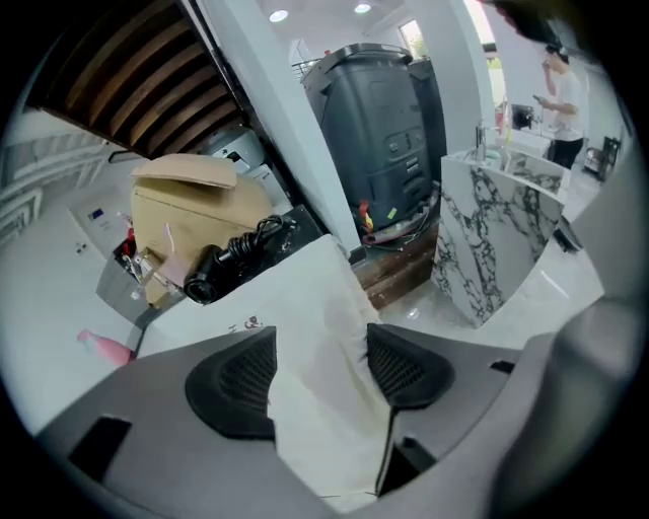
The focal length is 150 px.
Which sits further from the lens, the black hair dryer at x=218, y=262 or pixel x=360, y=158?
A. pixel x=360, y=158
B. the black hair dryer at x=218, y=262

A.

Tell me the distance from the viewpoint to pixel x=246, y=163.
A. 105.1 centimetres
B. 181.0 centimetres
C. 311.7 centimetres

A.

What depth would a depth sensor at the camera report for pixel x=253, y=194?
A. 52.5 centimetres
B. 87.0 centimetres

A.

